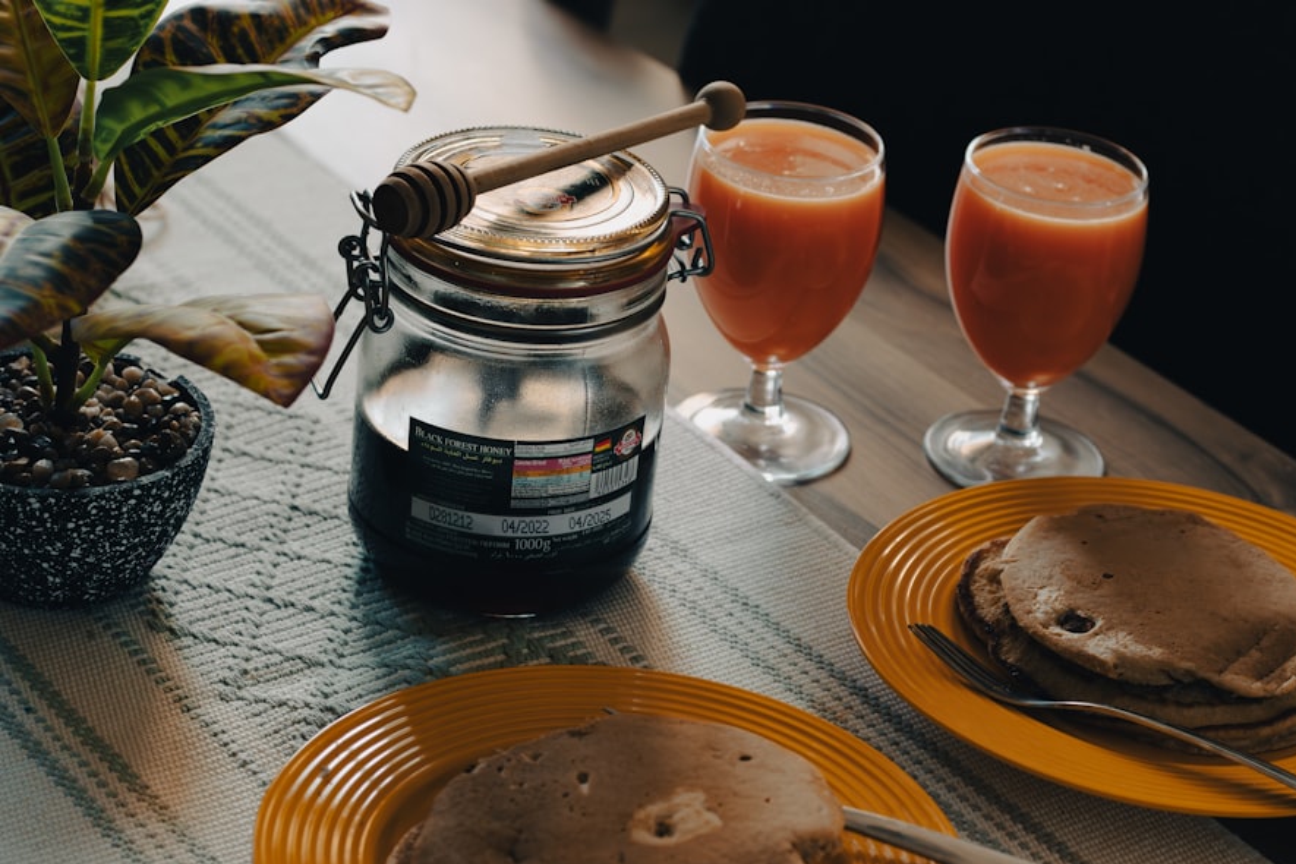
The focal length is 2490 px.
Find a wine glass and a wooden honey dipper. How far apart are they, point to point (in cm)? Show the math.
Wine glass: at (782, 268), depth ≈ 103.5 cm
Wooden honey dipper: at (460, 185), depth ≈ 81.7 cm
Gap in the image plane ≈ 11.1 cm
Depth gap = 103.5 − 81.7 = 21.8 cm
Straight-line distance = √(gap in the image plane² + depth gap²) = √(11.1² + 21.8²) = 24.5 cm
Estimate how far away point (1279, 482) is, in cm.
109.5
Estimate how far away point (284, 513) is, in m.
0.974
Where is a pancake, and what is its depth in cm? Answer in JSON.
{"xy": [1179, 694], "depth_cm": 86.0}
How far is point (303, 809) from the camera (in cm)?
78.3
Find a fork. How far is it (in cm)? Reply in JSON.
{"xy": [1115, 712], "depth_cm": 85.6}
